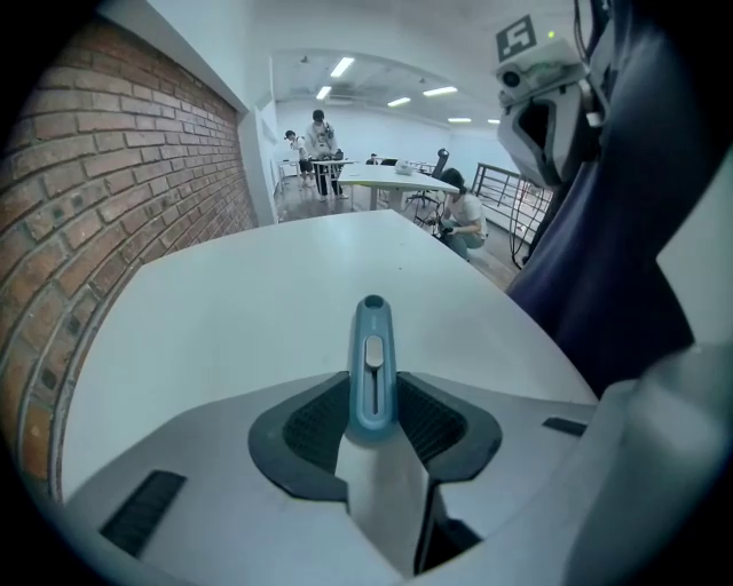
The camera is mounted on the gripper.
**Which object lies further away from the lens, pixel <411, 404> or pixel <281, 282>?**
pixel <281, 282>

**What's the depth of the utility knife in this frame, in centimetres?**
10.3 centimeters

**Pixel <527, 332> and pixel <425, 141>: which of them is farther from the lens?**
pixel <425, 141>

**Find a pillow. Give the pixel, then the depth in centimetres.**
not in view

